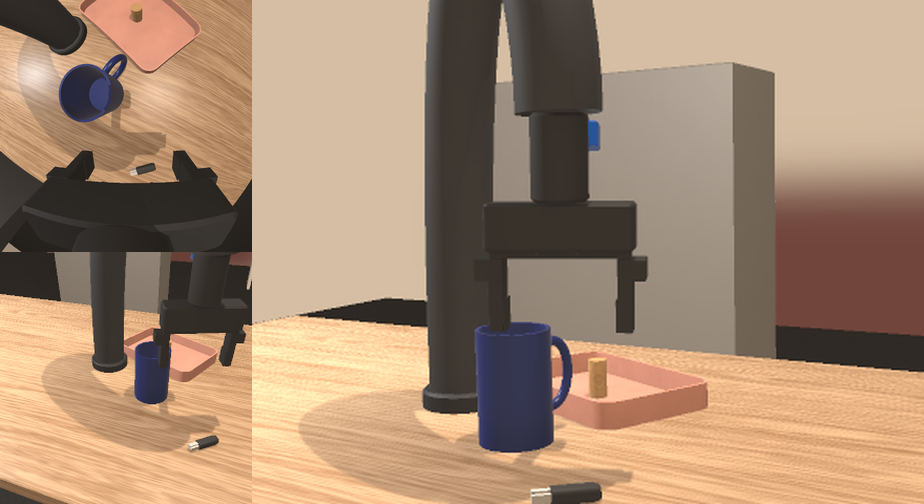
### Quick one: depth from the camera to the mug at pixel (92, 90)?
11 inches

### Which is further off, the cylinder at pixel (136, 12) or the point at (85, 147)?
The point at (85, 147)

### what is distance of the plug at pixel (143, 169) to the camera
11 inches

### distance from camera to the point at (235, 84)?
9 inches

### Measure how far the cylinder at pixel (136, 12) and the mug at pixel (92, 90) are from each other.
7 inches

